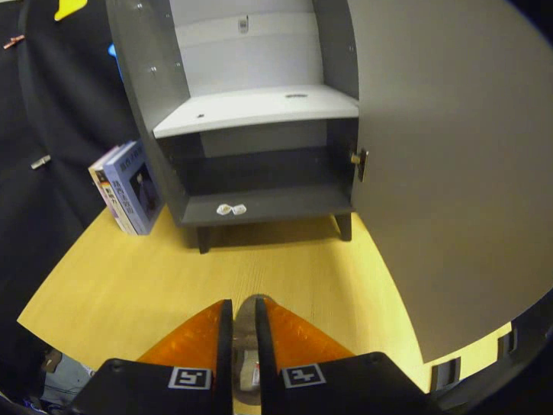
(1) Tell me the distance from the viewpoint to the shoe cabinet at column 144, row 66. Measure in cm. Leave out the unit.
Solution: 29.9
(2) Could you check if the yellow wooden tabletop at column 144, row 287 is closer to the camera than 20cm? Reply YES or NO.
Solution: NO
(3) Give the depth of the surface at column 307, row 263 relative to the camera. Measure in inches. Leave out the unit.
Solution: 19.2
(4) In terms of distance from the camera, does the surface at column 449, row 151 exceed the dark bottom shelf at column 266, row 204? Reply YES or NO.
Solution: NO
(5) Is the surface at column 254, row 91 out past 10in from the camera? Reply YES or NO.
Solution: YES
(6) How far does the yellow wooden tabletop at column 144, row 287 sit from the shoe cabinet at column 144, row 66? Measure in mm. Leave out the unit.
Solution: 483
